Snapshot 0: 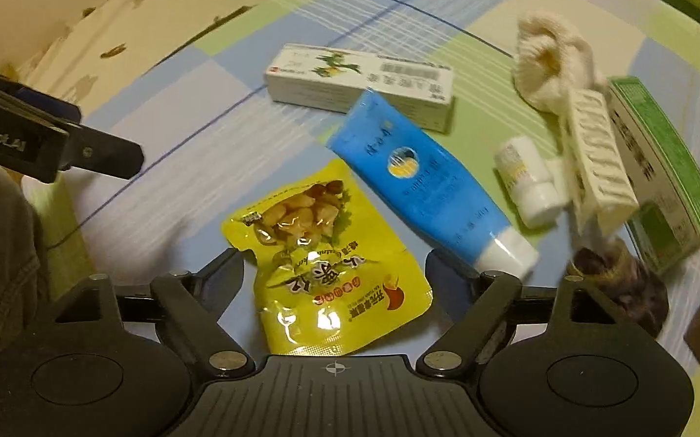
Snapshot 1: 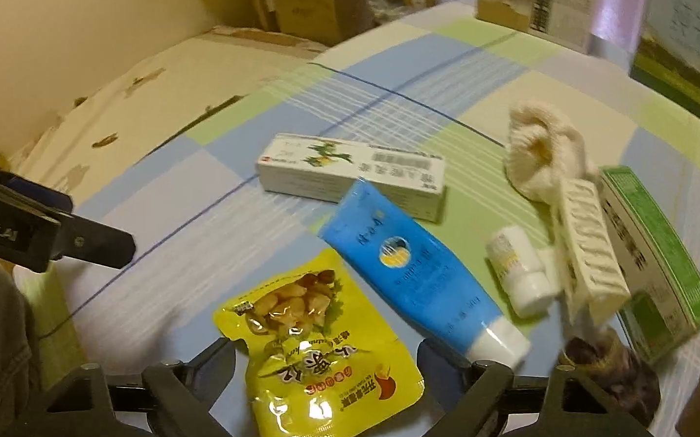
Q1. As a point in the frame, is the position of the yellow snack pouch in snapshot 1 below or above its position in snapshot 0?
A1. below

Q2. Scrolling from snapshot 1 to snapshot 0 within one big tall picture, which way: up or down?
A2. down

